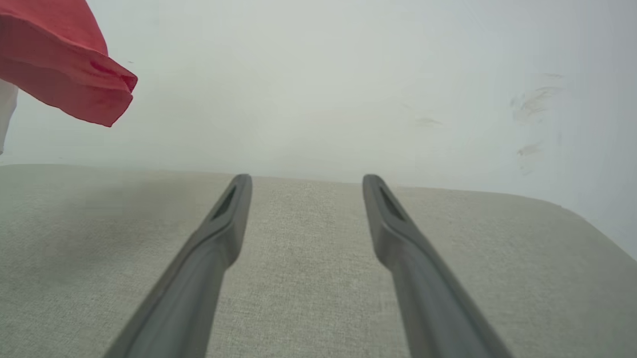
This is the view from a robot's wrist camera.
From where the picture was taken, the spot at pixel <418, 293> is about 0.067 m away.
Measured from the camera, the spot at pixel <247, 282> is 0.259 m away.
Along the camera's viewing axis, the spot at pixel <282, 73> is 0.536 m out.
The photo places the spot at pixel <220, 318> at a depth of 0.227 m.
In this image, the depth of the spot at pixel <255, 301> is roughly 0.242 m.
The spot at pixel <16, 141> has a depth from the camera of 0.672 m.
